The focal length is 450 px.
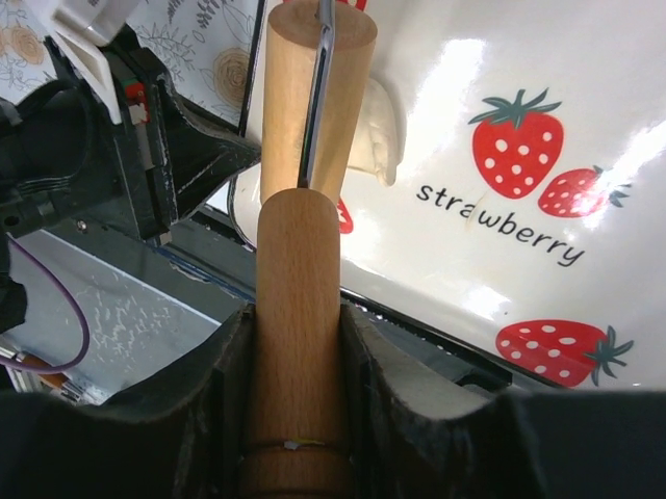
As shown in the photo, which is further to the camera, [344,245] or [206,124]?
[344,245]

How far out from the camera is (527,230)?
29.5 cm

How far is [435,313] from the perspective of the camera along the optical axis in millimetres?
362

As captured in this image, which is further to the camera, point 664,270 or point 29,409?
point 664,270

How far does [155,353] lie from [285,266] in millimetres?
491

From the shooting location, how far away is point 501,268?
31.8cm

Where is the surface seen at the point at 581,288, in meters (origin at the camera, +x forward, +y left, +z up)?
(0.309, -0.164, -0.026)

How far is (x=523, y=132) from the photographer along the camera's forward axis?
10.16 inches

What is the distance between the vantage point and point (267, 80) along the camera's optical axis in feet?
0.575

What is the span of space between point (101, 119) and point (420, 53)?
167mm

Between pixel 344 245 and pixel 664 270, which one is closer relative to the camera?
pixel 664 270

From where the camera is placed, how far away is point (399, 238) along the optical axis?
1.079 feet

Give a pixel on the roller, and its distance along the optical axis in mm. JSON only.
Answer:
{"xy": [302, 239], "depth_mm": 138}

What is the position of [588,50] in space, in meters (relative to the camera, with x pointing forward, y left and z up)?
(0.225, -0.123, 0.096)

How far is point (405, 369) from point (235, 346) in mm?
38

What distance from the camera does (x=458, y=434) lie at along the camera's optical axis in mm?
40

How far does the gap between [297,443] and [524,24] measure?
22.1 centimetres

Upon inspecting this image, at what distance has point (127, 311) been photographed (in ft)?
1.688
